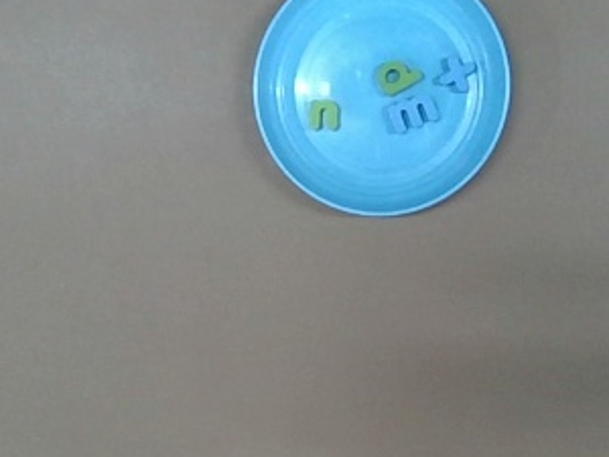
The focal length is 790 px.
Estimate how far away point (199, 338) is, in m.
0.669
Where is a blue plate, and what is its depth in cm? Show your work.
Position in the image: (384, 169)
Opposite edges: (254, 87), (510, 87)
Span in pixels = 510 - 254 = 256 px
Physical span: about 19.9 cm
Distance from the camera = focal length * physical span / span in pixels = 790 * 19.9 / 256 = 61.4 cm
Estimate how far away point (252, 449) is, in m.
0.678
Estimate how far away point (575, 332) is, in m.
0.650
